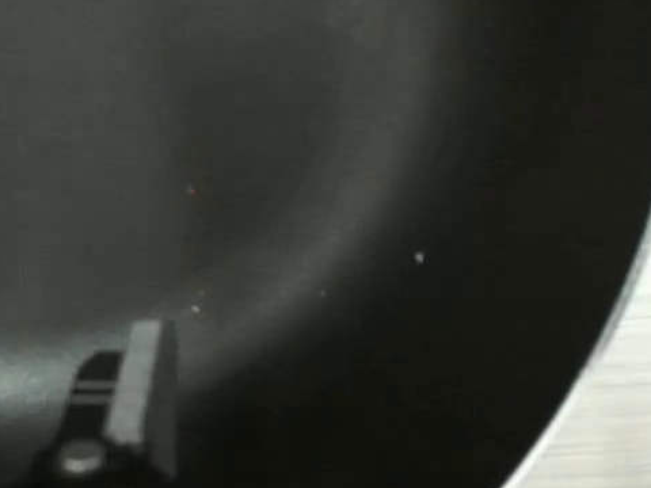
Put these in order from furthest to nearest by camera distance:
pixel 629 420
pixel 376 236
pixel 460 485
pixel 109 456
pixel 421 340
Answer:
pixel 629 420, pixel 376 236, pixel 421 340, pixel 460 485, pixel 109 456

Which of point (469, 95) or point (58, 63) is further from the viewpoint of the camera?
point (58, 63)

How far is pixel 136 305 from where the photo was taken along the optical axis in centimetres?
25.0

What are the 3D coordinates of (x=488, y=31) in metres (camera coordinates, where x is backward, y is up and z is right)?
(-0.201, 0.042, 0.032)

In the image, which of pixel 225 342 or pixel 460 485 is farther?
pixel 225 342

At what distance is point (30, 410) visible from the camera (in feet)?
0.820

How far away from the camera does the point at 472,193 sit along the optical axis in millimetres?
203

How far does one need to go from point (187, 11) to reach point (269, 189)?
4.6cm

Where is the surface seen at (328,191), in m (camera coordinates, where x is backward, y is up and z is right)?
(-0.236, 0.012, 0.001)

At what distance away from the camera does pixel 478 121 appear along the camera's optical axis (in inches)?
8.03

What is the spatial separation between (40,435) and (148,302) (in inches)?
1.71

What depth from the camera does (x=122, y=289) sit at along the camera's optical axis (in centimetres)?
24.9

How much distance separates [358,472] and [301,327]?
0.166 feet

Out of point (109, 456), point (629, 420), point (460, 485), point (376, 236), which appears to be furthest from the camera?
point (629, 420)

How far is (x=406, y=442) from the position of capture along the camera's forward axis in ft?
0.619

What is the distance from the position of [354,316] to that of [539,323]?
0.205 ft

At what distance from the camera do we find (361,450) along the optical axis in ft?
0.649

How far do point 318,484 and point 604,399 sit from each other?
98 millimetres

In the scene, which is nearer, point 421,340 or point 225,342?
point 421,340

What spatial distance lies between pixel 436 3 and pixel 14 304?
127 mm

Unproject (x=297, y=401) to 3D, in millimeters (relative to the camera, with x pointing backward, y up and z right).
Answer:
(-223, -35, -6)

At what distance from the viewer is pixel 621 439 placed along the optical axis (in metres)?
0.268

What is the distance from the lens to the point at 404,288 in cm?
21.6
